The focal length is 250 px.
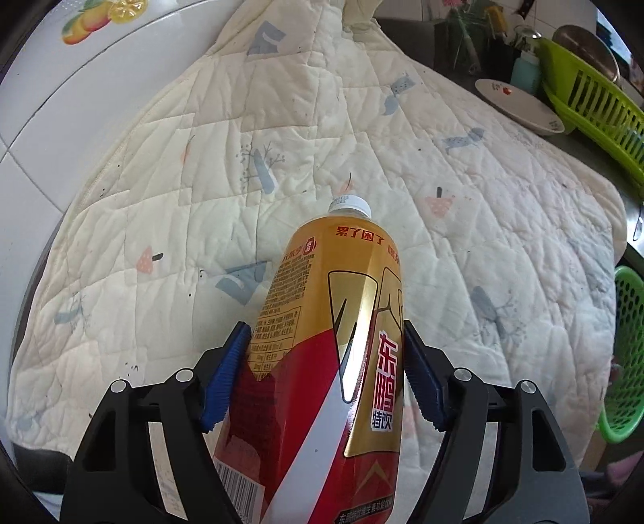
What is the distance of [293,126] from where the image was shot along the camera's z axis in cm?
22.3

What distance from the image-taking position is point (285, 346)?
0.085 metres

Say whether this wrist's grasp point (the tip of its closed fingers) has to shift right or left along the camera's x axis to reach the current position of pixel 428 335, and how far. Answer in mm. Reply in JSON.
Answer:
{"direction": "right", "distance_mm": 73}

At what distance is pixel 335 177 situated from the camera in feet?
0.776

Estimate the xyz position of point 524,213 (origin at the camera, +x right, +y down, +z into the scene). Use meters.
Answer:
(0.201, -0.047, 0.186)

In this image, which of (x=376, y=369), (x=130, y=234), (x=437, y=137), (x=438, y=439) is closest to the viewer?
(x=376, y=369)

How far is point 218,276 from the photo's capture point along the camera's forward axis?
203 mm

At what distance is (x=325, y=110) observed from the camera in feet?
0.749

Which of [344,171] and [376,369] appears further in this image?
[344,171]

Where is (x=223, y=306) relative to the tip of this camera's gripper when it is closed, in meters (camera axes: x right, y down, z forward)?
(-0.081, 0.003, 0.058)

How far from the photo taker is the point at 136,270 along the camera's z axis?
19.6cm

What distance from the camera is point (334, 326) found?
3.37 inches

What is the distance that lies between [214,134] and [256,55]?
0.319ft

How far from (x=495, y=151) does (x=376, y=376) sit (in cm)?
29.9

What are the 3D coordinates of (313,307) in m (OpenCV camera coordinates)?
(-0.004, 0.017, 0.091)

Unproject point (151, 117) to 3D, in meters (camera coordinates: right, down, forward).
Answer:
(-0.167, -0.137, 0.166)

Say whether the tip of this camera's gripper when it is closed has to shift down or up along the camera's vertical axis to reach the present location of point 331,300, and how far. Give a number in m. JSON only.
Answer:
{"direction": "up", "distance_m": 0.020}

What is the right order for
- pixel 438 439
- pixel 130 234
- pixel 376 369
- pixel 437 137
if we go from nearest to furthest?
pixel 376 369 → pixel 438 439 → pixel 130 234 → pixel 437 137

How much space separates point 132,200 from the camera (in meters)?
0.183

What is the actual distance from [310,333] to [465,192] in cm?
21.0

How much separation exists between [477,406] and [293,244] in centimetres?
10.9

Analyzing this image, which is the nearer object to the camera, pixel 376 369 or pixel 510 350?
pixel 376 369

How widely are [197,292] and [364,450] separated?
18.7 centimetres

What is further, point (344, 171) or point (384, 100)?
point (384, 100)

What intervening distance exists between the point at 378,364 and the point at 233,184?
0.215 metres

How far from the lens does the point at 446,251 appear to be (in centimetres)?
18.3

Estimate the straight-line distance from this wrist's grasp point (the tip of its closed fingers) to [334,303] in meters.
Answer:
0.043
